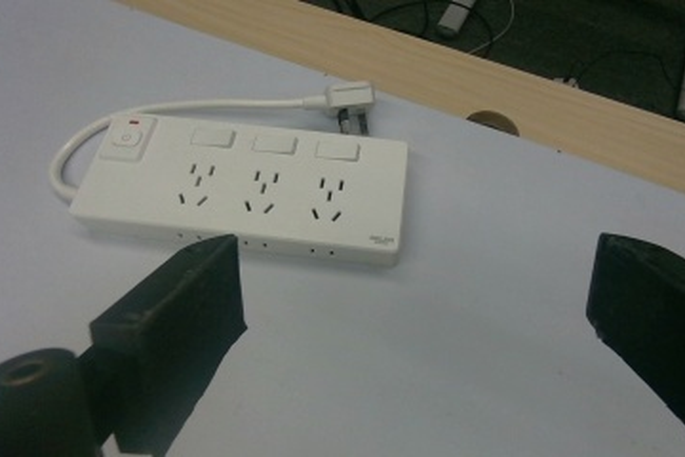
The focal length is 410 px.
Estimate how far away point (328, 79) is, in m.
0.35
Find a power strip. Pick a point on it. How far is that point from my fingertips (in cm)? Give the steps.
Where the fingertips would meet: pixel (408, 259), depth ≈ 11.2 cm
Power strip: pixel (191, 179), depth ≈ 27.2 cm
Forward = object depth - fingertip depth = 27.2 - 11.2 = 16.0 cm
Right of the fingertips ≈ -13.0 cm
Down from the fingertips ≈ -4.1 cm
Distance = sqrt(forward^2 + right^2 + down^2) = sqrt(16.0^2 + (-13.0)^2 + (-4.1)^2) = 21.0 cm
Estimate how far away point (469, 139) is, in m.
0.32
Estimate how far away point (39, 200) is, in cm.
29.3
